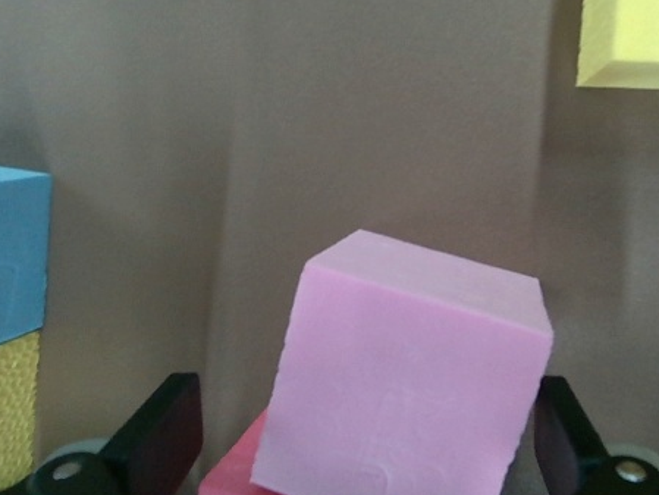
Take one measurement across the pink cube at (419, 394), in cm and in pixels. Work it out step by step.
Physical span ~ 5.9 cm
Edges: (280, 355), (525, 424)
Span in pixels = sqrt((525 - 280)**2 + (424 - 355)**2) = 255 px
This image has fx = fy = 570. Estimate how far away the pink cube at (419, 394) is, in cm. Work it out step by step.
Distance = focal length * physical span / span in pixels = 570 * 5.9 / 255 = 13.2 cm
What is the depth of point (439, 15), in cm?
18.3
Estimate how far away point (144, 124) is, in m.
0.20
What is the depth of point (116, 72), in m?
0.20
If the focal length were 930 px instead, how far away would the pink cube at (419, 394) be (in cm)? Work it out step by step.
Distance = focal length * physical span / span in pixels = 930 * 5.9 / 255 = 21.5 cm
